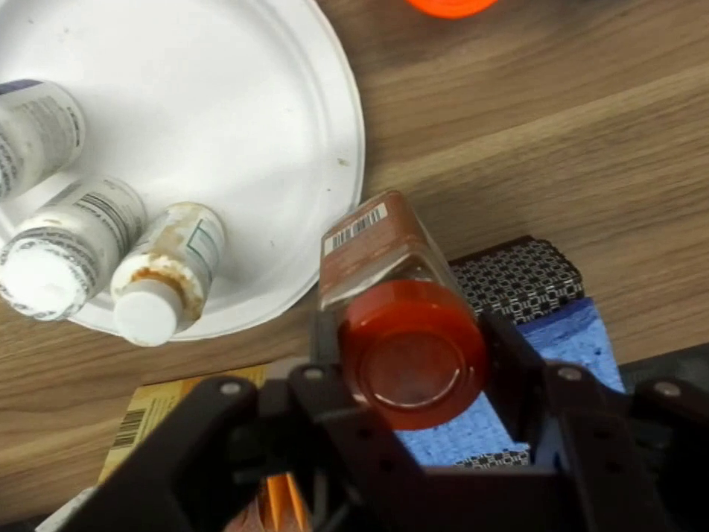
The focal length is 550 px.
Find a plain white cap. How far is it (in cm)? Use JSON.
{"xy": [150, 308], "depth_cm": 22.3}
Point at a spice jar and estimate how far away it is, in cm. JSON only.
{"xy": [412, 345], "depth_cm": 14.9}
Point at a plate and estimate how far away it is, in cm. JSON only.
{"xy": [209, 83], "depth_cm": 27.4}
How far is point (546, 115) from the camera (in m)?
0.281
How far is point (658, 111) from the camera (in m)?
0.279
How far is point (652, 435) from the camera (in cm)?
11.4
